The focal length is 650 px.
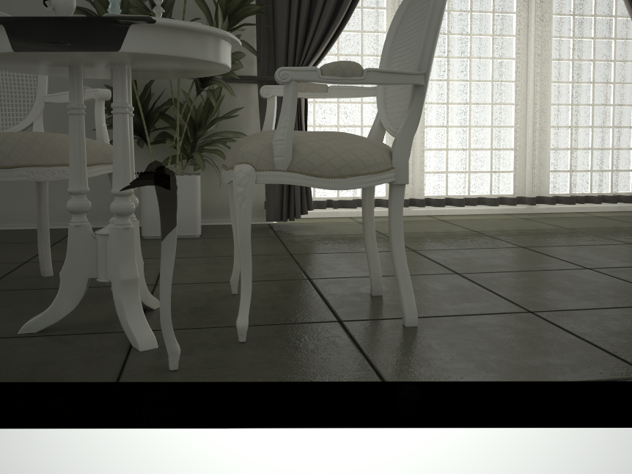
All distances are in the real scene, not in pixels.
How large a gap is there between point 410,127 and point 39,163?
118 cm

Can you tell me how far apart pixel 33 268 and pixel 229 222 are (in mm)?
1643

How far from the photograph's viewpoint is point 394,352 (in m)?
1.67

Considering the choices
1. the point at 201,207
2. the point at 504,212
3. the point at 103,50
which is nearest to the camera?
the point at 103,50

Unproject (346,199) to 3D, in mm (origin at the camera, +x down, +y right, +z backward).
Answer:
(-254, 205, -4347)

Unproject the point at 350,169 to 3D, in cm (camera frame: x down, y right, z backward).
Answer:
(-19, 9, -177)

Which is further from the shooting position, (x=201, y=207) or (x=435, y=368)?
(x=201, y=207)

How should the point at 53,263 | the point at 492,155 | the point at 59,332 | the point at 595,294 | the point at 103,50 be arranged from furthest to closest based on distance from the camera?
the point at 492,155 > the point at 53,263 > the point at 595,294 > the point at 103,50 > the point at 59,332

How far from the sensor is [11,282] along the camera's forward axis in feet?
8.30

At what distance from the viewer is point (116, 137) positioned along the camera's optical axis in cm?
174

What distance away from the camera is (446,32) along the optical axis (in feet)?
14.0

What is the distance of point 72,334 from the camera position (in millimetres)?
1838

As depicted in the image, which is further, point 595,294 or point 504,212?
point 504,212

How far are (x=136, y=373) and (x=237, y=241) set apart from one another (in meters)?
0.42

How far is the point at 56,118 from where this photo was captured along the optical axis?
4049 millimetres

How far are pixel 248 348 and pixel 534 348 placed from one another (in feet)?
2.43

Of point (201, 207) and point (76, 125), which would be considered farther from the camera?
point (201, 207)

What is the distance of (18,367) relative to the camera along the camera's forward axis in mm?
1579

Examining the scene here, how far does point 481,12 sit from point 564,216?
62.9 inches

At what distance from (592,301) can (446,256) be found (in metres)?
0.93

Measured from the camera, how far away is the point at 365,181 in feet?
5.85

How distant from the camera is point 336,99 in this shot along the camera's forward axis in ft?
13.8

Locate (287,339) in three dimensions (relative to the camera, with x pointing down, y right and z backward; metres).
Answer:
(0.28, -0.08, -1.79)
